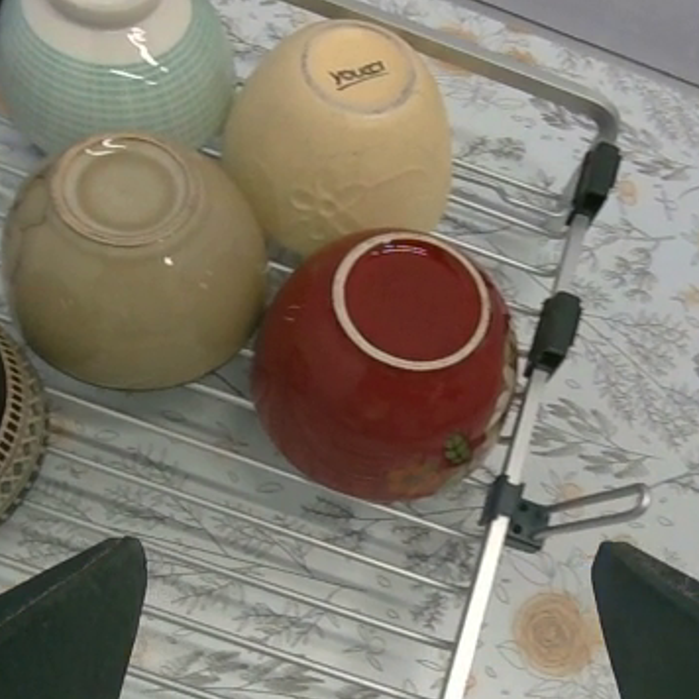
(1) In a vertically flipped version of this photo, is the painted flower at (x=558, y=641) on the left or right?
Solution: Right
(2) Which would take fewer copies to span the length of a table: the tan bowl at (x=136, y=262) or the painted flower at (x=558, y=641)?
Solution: The tan bowl
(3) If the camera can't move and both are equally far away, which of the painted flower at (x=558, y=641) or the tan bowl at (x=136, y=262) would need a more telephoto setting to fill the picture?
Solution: The painted flower
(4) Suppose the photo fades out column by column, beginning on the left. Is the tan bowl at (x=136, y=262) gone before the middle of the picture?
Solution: Yes
